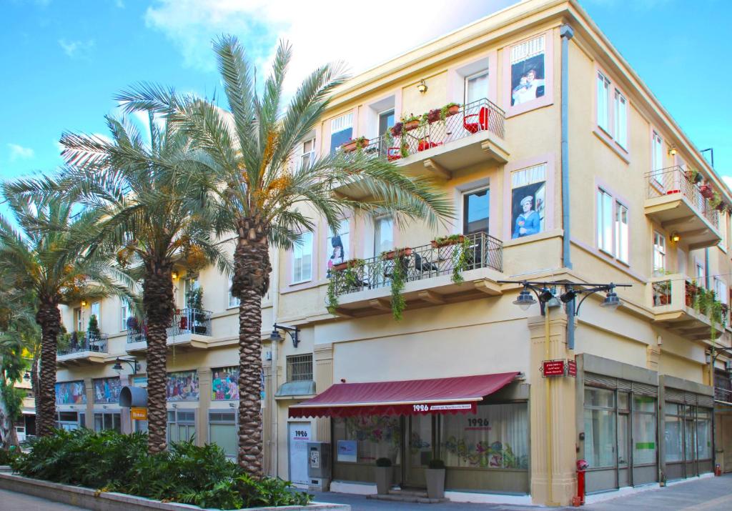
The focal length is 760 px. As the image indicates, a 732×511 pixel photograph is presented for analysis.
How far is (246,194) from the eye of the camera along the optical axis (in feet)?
53.4

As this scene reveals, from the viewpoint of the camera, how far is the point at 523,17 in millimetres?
18469

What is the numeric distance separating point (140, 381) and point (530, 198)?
19.9 meters

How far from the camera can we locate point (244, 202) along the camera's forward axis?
16125 millimetres

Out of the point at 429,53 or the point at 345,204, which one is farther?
the point at 429,53

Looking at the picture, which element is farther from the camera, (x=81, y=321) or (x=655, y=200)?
(x=81, y=321)

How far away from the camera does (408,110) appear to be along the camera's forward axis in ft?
69.2

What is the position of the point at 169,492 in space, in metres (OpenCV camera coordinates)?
(-3.65, 4.39, 14.09)

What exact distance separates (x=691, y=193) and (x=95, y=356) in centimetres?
2487

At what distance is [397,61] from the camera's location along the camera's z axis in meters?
21.5

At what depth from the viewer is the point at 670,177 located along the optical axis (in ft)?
77.9

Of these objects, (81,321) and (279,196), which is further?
(81,321)

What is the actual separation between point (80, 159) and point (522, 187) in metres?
9.99

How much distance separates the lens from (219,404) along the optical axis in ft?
85.4

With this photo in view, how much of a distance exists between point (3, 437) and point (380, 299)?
25.4 meters

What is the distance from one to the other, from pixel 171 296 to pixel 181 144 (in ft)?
13.0

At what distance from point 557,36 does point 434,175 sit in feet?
14.4

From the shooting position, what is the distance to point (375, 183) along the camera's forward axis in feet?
52.9

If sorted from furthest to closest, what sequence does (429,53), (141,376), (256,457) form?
1. (141,376)
2. (429,53)
3. (256,457)

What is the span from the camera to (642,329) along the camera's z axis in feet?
66.6

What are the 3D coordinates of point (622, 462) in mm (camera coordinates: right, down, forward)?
(6254, 5045, 18500)

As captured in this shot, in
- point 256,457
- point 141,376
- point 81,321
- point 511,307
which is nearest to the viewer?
point 256,457

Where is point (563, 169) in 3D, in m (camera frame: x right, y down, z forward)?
(4.49, -1.95, 17.28)
